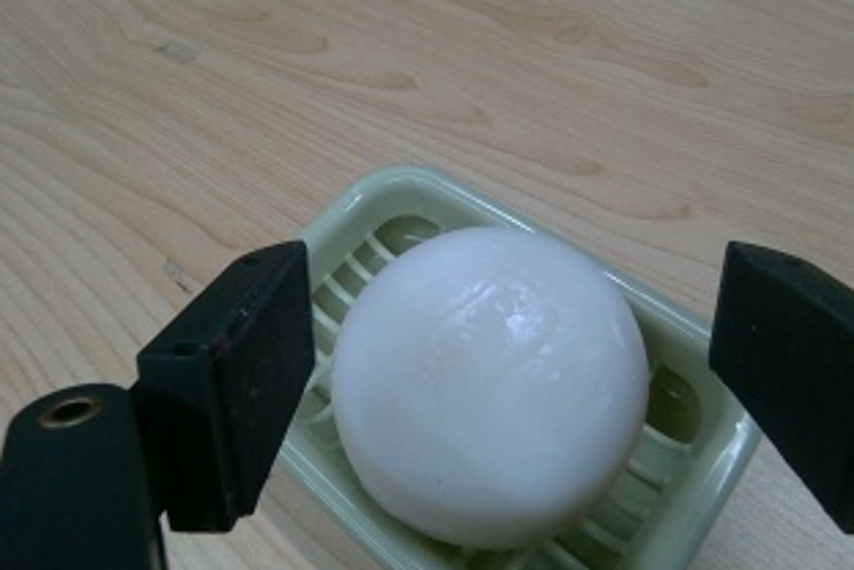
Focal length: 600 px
Question: Tell me the move, in the camera's own directions (left/right, up/down, forward/back), that brings the green soap dish seen at (633, 541) to where the round white soap bar seen at (491, 357) is. (in millimeters) No need to be exact.
Answer: left 29, up 38, back 3

Question: Check this for me: is the round white soap bar wider than 100 millimeters?
Answer: No

